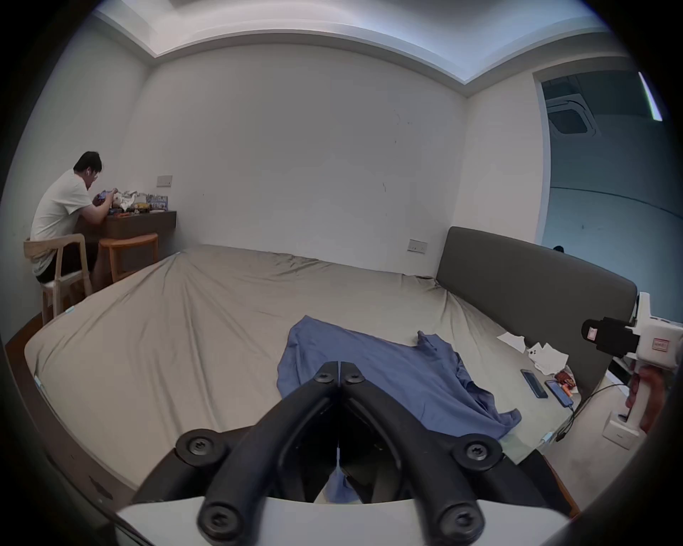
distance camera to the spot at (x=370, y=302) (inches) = 38
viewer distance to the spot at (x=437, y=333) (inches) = 30
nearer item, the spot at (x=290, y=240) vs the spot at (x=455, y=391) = spot at (x=455, y=391)
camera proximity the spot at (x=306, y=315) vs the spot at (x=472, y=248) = spot at (x=306, y=315)
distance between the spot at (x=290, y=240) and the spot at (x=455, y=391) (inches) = 53
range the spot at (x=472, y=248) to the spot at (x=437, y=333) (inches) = 33
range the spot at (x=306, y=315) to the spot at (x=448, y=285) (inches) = 48
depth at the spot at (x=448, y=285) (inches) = 58
